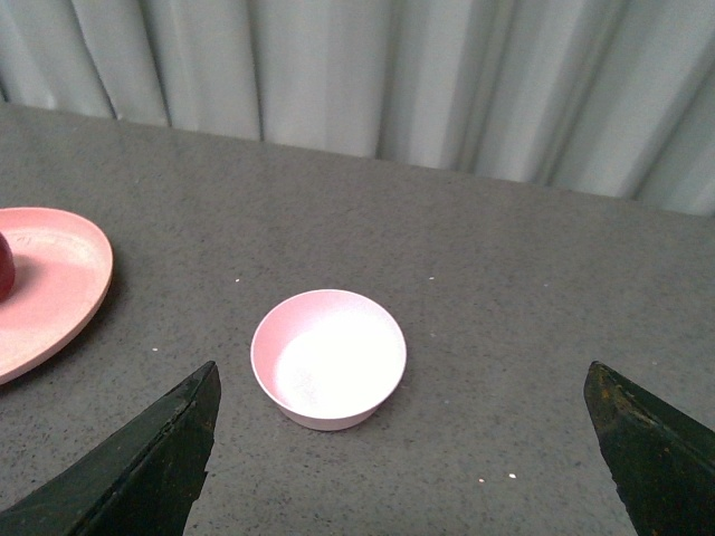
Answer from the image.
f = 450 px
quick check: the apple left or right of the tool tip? left
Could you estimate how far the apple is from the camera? 40.1 cm
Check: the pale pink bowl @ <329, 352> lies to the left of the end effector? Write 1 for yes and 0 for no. 1
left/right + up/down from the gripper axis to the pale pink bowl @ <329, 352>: 3.5 cm to the left, then 19.0 cm down
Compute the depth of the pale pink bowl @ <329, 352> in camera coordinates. 39.8 cm
